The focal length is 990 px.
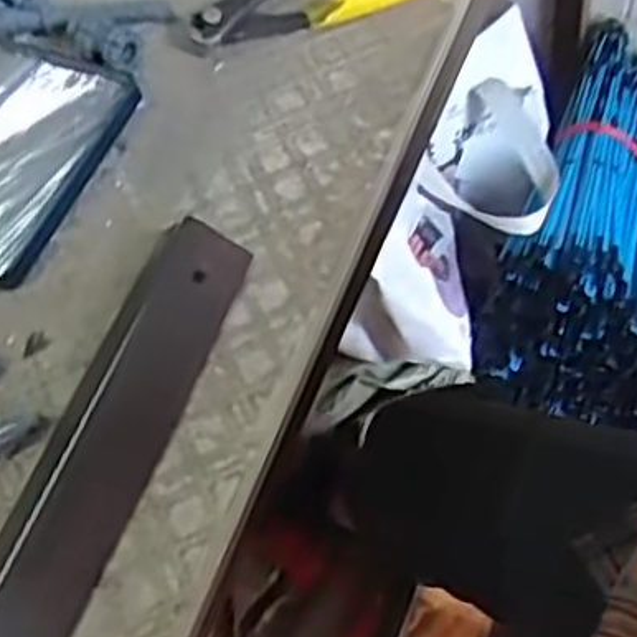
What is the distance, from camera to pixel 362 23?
1.695 ft

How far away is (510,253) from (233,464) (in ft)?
1.572

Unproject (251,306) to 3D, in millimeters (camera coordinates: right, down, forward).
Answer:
(-30, -5, 451)

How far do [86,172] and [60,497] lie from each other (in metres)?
0.169

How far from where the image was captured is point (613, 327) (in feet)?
2.845

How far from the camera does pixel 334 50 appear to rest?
0.514 metres

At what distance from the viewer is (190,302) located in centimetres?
44.4

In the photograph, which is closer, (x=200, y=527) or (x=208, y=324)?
(x=200, y=527)

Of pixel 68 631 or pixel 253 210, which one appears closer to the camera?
pixel 68 631

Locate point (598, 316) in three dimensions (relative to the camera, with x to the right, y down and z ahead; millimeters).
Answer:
(246, -2, 860)

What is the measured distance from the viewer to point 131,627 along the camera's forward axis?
1.281 ft

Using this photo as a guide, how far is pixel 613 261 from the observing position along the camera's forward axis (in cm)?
81.9

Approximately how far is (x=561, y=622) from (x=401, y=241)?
15.94 inches

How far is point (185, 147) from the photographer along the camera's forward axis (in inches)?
19.82

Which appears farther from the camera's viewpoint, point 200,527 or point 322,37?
point 322,37

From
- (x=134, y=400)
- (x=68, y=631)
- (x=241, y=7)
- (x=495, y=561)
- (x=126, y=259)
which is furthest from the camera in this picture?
(x=495, y=561)

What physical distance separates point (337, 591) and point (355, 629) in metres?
0.046

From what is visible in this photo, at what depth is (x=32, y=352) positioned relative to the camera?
0.458 metres

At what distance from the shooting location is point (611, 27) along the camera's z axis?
97.1 cm

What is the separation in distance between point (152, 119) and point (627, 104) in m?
0.542

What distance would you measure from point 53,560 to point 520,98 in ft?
1.923

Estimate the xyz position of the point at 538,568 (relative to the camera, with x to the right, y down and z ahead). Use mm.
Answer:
(216, 245, 956)

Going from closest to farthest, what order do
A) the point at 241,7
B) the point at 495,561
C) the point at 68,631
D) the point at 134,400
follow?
the point at 68,631
the point at 134,400
the point at 241,7
the point at 495,561
